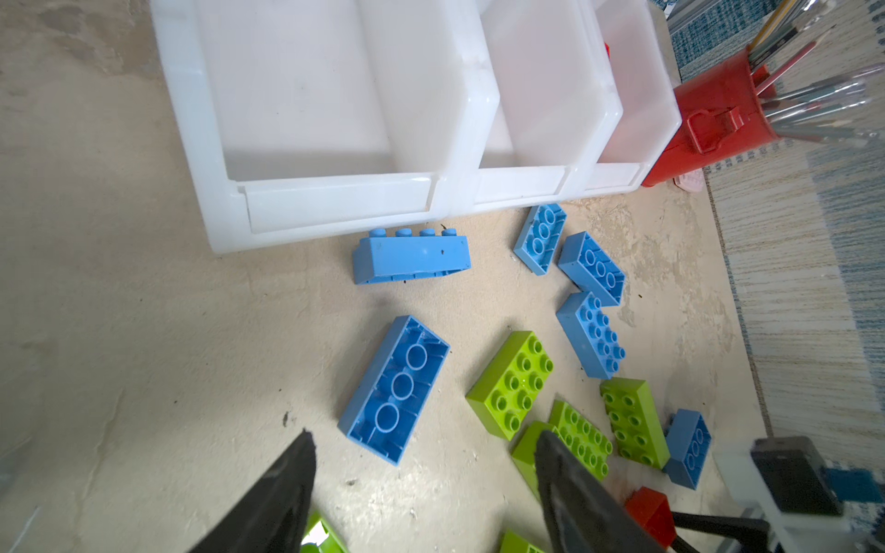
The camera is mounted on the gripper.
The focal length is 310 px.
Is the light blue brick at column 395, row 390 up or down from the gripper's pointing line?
down

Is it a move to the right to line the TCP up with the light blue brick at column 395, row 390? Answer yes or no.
No.

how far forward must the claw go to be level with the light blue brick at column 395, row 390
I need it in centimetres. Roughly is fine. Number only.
6

